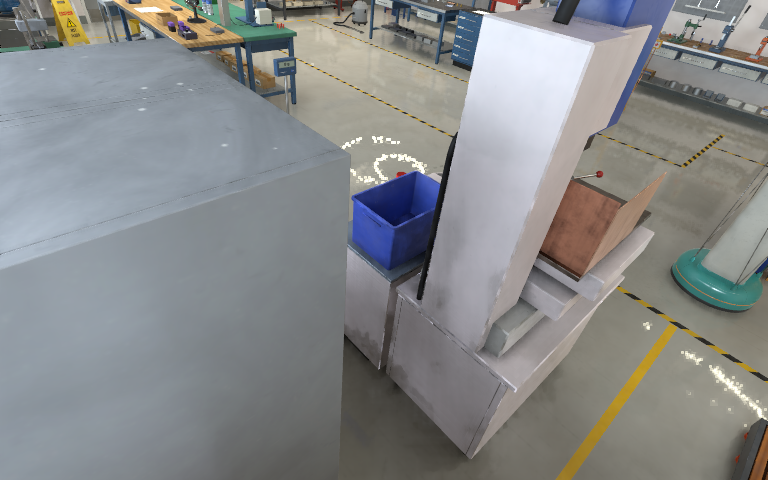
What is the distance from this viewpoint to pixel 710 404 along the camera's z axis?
2337 millimetres

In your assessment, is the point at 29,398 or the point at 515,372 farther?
the point at 515,372

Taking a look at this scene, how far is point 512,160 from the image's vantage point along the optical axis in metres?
1.115

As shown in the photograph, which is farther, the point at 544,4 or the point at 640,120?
the point at 544,4

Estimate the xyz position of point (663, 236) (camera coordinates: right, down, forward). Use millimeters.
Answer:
(2494, -31, 3617)

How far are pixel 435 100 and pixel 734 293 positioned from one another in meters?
4.127

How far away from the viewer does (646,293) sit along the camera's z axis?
301.8 cm

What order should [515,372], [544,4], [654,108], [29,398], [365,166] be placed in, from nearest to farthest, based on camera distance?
[29,398] → [515,372] → [365,166] → [654,108] → [544,4]

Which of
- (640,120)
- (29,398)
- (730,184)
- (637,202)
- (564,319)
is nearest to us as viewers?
(29,398)

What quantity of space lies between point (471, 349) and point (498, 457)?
0.817m

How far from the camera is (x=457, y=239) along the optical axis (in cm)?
139.4

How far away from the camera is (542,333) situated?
5.473 feet

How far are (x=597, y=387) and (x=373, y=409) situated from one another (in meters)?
1.317

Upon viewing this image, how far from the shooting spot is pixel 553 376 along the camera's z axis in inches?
94.13

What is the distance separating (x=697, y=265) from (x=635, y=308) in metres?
0.617

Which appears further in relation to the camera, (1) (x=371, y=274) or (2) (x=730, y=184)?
(2) (x=730, y=184)

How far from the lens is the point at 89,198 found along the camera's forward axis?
395 mm

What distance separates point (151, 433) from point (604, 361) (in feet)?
8.636

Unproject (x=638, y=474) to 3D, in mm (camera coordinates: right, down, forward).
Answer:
(1254, 1156, 1998)

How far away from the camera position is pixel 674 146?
5.219m

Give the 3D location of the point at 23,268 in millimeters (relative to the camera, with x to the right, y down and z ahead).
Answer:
(-292, 23, 328)

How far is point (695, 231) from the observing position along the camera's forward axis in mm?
3725

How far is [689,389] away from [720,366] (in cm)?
35.6
